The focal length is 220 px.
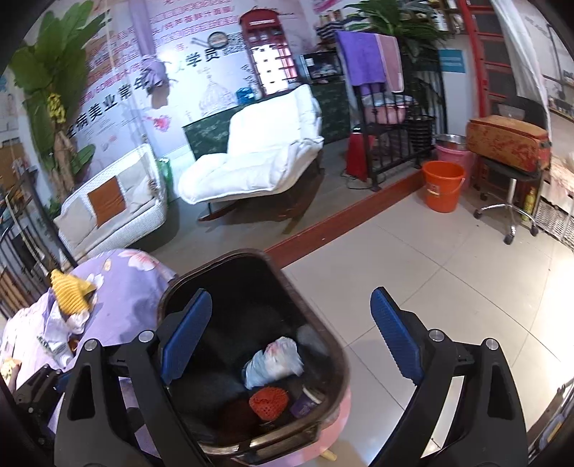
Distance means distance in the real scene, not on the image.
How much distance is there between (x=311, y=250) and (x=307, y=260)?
71 mm

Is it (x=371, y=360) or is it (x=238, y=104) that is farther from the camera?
(x=238, y=104)

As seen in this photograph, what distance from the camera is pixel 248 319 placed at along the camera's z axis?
42.7cm

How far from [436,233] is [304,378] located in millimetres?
1050

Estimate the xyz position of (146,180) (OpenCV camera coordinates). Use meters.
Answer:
(-1.059, -0.375, 1.334)

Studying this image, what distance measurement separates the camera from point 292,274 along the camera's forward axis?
3.646 feet

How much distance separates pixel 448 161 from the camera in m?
1.163

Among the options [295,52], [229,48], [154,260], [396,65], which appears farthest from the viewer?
[295,52]

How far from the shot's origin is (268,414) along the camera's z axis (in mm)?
342

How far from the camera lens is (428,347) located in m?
0.063

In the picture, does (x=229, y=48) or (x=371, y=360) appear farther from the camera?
(x=229, y=48)

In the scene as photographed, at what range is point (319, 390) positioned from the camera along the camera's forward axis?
334 millimetres

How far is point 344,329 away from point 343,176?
1131 mm

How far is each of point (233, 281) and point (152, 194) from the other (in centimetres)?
126.1

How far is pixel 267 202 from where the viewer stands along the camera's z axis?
1521 millimetres

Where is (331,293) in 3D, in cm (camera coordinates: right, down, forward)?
(17.8, 27.3, 95.5)

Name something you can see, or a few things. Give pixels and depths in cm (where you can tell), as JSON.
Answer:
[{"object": "purple cloth", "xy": [122, 283], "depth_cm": 30.8}, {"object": "dark brown trash bin", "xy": [337, 344], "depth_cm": 19.7}, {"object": "crumpled white plastic bag", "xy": [274, 360]}, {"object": "orange net", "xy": [269, 402]}, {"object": "purple cup", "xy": [305, 401], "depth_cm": 32.7}, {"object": "white recliner", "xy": [258, 162]}]

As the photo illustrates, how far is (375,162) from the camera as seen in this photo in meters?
1.295
